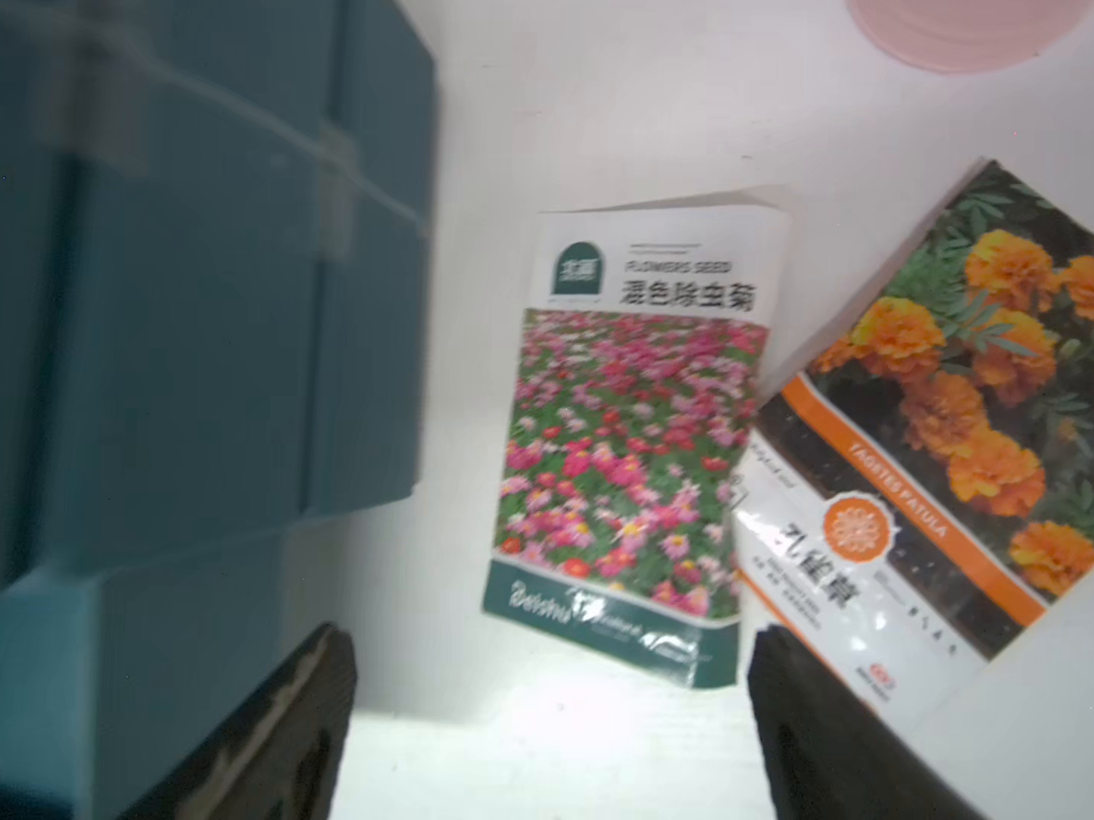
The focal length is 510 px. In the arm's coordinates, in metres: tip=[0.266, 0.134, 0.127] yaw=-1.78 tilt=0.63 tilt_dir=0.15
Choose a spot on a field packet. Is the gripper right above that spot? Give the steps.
Field packet: at (637, 453)
Spot straight below the gripper: (609, 536)
Error right in the image: about 0.012 m
Error up in the image: about 0.032 m
Image right, in the arm's axes = (cos(yaw), sin(yaw)) = (cos(-1.78), sin(-1.78)) = (-0.208, -0.978)
Image up, in the arm's axes = (-sin(yaw), cos(yaw)) = (0.978, -0.208)
Move = error right * image right + error up * image up = 0.012 * (-0.208, -0.978) + 0.032 * (0.978, -0.208) = (0.029, -0.018) m
Target = tip + move = (0.266, 0.134) + (0.029, -0.018) = (0.295, 0.116) m
Distance to move = sqrt(0.029^2 + (-0.018)^2) = 0.034 m
Lined up (within 0.02 m)? 0.034 >= 0.02, so no
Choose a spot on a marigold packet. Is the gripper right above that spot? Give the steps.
Marigold packet: at (1005, 399)
Spot straight below the gripper: (609, 536)
Error right in the image: about 0.140 m
Error up in the image: about 0.051 m
Image right, in the arm's axes = (cos(yaw), sin(yaw)) = (cos(-1.78), sin(-1.78)) = (-0.208, -0.978)
Image up, in the arm's axes = (-sin(yaw), cos(yaw)) = (0.978, -0.208)
Move = error right * image right + error up * image up = 0.140 * (-0.208, -0.978) + 0.051 * (0.978, -0.208) = (0.021, -0.148) m
Target = tip + move = (0.266, 0.134) + (0.021, -0.148) = (0.287, -0.014) m
Distance to move = sqrt(0.021^2 + (-0.148)^2) = 0.149 m
Lined up (within 0.02 m)? 0.149 >= 0.02, so no
